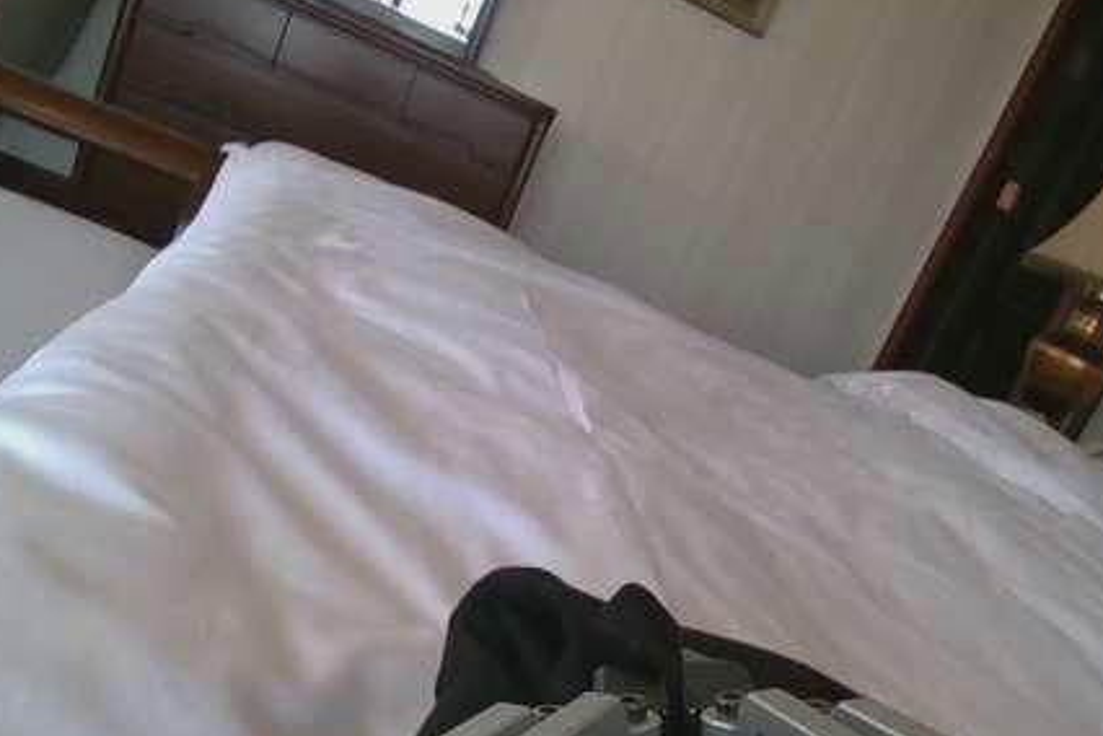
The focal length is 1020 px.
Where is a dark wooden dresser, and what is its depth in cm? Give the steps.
Location: (226, 55)
Endpoints: (122, 10), (527, 176)
Span in pixels = √((527 − 122)² + (176 − 10)²) = 438 px
True span ≈ 113.0 cm
Distance from the camera = focal length × true span ÷ span in pixels = 1020 × 113.0 ÷ 438 = 263.2 cm
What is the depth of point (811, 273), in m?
3.75
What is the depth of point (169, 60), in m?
2.67
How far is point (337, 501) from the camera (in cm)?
42.4
